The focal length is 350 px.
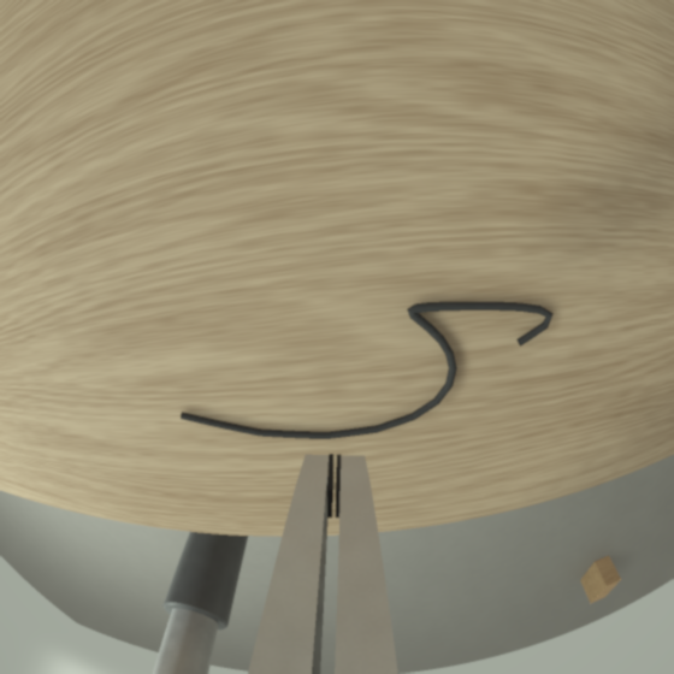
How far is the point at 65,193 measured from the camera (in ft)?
0.489

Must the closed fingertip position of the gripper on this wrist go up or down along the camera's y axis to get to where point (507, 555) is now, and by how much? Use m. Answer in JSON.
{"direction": "down", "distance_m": 1.111}

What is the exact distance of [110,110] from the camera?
0.433 ft

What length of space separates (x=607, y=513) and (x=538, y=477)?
1953mm

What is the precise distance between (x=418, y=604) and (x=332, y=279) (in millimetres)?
2281

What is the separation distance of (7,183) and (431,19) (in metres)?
0.274

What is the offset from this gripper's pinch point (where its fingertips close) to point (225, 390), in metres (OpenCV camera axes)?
(-0.065, -0.010, 0.092)

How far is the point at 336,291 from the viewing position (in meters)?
0.173

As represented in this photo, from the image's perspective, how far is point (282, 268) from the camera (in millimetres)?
169

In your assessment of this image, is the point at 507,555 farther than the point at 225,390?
Yes

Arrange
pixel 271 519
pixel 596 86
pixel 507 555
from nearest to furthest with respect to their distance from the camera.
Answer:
1. pixel 596 86
2. pixel 271 519
3. pixel 507 555

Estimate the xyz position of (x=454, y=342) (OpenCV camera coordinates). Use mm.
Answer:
(64, 3, 183)

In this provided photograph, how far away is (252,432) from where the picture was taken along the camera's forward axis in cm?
20.4

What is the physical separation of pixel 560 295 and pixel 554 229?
39mm

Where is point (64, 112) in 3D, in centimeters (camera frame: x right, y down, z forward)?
(-16.0, -13.2, 12.9)

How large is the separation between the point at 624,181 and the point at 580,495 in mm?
1718

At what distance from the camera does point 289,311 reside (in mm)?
177

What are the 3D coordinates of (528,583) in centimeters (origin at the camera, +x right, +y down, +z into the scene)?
(124.5, 159.6, 161.7)

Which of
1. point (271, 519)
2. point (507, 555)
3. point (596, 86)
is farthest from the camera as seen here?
point (507, 555)

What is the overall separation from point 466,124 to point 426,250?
68mm

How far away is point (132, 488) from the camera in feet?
0.791

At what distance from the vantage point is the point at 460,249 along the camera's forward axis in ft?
0.534

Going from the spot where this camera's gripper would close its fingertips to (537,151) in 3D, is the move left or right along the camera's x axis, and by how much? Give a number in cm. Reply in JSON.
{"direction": "right", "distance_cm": 10.3}

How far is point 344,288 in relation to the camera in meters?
0.172

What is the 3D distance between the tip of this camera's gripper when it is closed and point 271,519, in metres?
0.180

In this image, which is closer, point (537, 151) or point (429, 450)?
point (537, 151)
